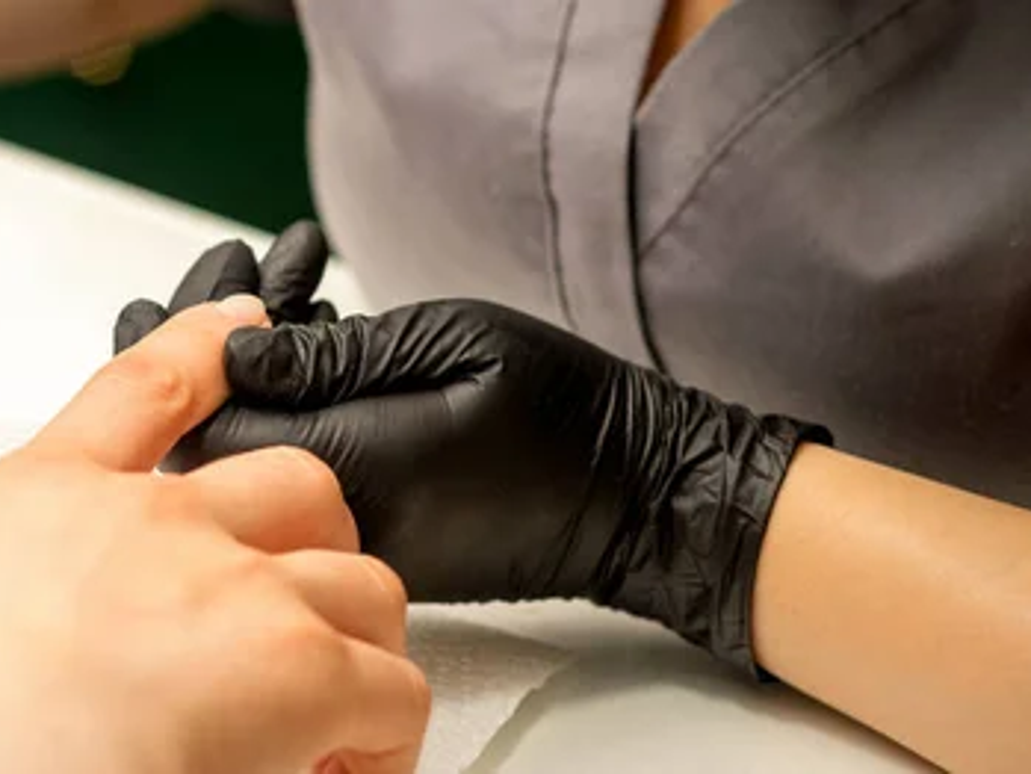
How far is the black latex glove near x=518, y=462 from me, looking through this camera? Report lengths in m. about 0.860m
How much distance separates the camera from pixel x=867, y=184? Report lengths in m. about 0.923m
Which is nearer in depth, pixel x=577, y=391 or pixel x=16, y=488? pixel x=16, y=488
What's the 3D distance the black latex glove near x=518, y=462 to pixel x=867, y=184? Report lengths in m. about 0.150m
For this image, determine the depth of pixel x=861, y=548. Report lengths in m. about 0.862m
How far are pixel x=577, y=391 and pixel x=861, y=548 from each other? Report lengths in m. about 0.089m
